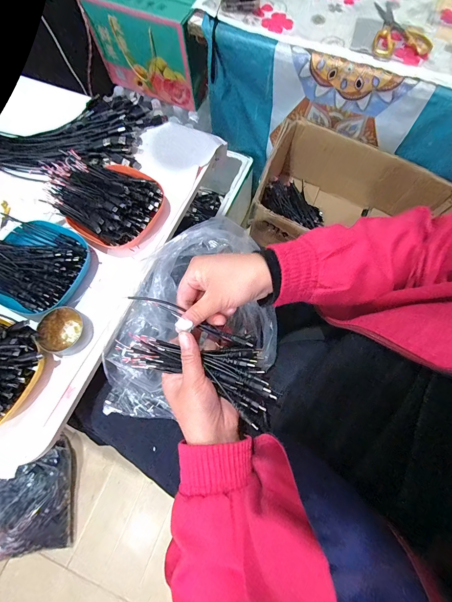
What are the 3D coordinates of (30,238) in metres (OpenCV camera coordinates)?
(-0.295, -0.095, 0.447)

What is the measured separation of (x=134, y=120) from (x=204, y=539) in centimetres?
61.0

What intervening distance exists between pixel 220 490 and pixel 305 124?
740 mm

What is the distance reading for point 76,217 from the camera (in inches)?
17.38

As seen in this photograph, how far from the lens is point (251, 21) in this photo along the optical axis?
583 millimetres

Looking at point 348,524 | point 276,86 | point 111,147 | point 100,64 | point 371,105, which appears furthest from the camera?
point 100,64

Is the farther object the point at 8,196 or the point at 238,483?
the point at 8,196

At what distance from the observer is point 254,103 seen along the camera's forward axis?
712 mm

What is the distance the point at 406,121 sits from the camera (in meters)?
0.583

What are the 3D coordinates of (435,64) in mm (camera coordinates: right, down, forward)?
(413, -464, 538)

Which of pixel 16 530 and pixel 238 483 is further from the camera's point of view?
pixel 16 530

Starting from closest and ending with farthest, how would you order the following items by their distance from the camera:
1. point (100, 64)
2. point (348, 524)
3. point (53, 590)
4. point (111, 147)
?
1. point (348, 524)
2. point (111, 147)
3. point (53, 590)
4. point (100, 64)

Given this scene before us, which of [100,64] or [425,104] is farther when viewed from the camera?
[100,64]

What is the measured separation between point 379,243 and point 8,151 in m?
0.622

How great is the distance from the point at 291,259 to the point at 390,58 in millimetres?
562

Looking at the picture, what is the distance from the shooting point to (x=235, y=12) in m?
0.579

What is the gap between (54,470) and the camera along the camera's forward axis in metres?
0.778

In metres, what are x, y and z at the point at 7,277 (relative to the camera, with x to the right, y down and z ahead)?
(-0.300, -0.033, 0.408)

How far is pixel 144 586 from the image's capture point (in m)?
0.760

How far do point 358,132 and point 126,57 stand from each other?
0.711 m

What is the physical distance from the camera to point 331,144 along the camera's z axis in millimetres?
682

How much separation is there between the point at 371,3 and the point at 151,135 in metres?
0.564

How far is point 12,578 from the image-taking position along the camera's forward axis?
2.400 ft
